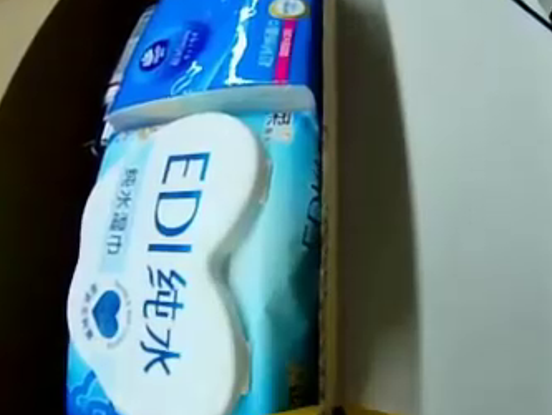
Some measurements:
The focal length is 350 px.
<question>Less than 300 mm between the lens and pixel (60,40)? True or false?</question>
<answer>true</answer>
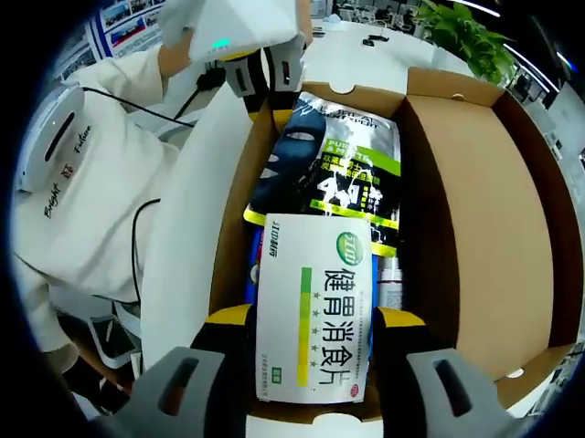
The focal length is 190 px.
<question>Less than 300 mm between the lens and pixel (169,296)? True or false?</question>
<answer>true</answer>
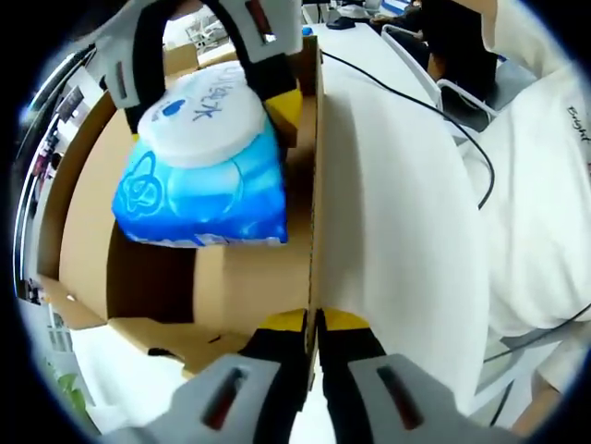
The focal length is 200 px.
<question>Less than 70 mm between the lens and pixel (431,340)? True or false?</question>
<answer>false</answer>
